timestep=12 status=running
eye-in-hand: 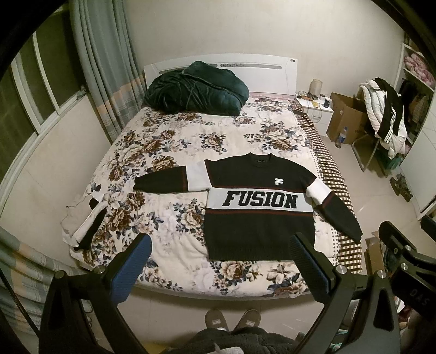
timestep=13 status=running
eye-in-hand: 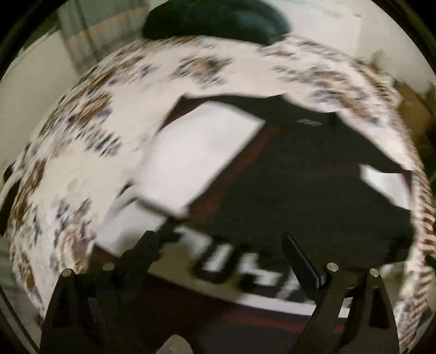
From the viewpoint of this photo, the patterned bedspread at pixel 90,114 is 15 inches away.
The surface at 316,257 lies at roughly 3 inches from the camera.
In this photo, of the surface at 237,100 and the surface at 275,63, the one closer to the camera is the surface at 237,100.
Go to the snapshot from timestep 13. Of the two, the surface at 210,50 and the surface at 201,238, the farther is the surface at 210,50.
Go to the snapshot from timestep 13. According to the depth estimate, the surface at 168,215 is 9 inches from the camera.
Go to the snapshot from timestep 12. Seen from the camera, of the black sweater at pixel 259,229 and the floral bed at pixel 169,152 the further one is the floral bed.
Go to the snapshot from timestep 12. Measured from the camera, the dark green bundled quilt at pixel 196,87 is 49 inches away.
